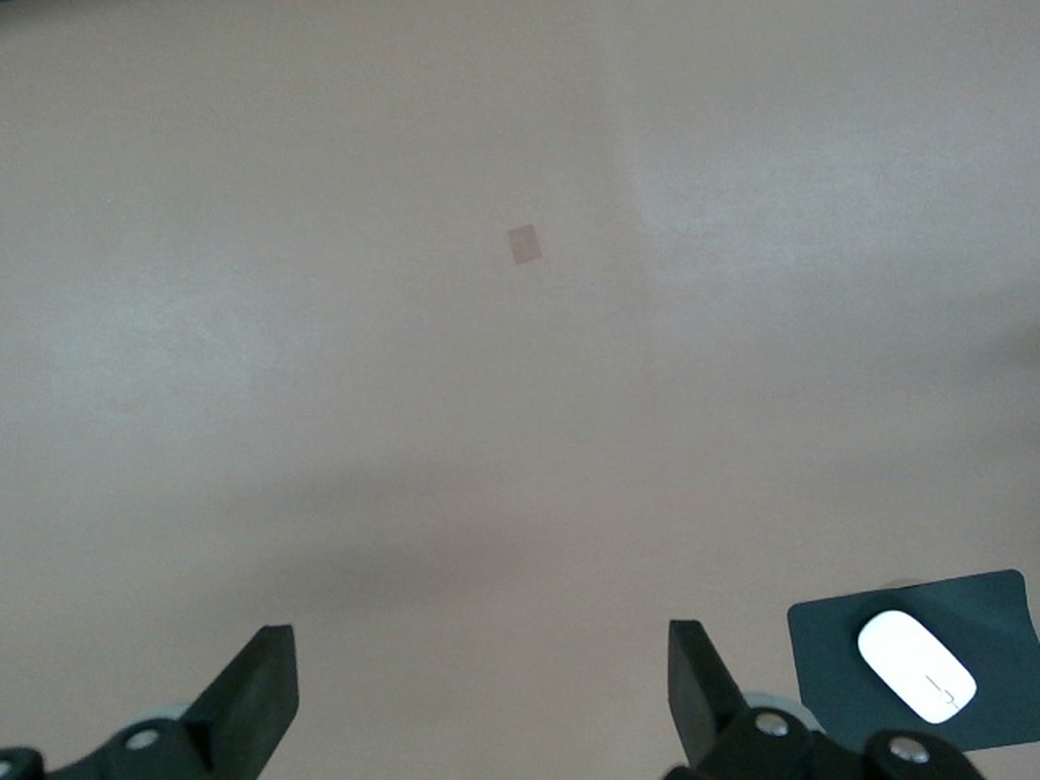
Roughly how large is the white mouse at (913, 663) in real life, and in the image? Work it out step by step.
Physical span ≈ 10.8 cm
Endpoints: (871, 620), (959, 709)
Span in pixels = √((959 − 871)² + (709 − 620)²) = 125 px
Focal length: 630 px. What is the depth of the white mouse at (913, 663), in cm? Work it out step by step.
Depth = focal length × physical span / span in pixels = 630 × 10.8 / 125 = 54.4 cm
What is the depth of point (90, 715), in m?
0.598
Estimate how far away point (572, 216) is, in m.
0.534
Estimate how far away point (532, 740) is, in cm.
57.8
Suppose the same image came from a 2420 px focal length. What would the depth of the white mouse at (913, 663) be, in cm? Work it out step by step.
Depth = focal length × physical span / span in pixels = 2420 × 10.8 / 125 = 209.1 cm
